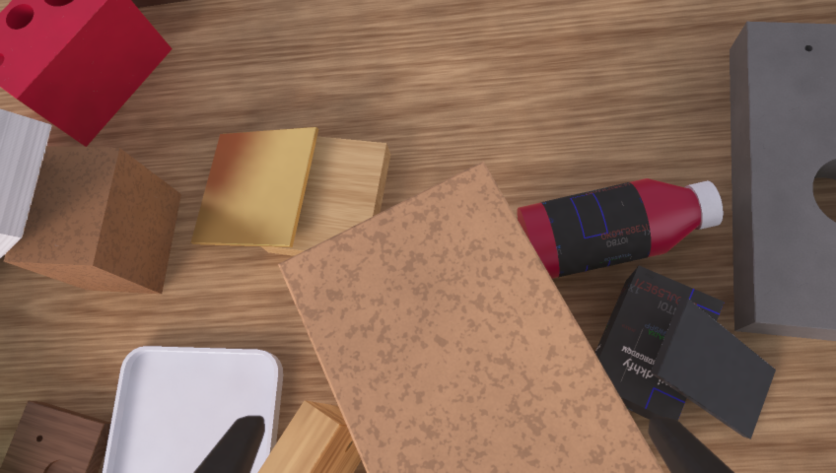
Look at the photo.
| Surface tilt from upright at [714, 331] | 49° |
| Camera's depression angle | 72° |
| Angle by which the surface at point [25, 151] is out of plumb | 43° |
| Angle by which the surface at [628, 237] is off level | 38° |
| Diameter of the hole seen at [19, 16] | 0.022 metres |
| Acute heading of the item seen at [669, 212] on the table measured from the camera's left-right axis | 11° |
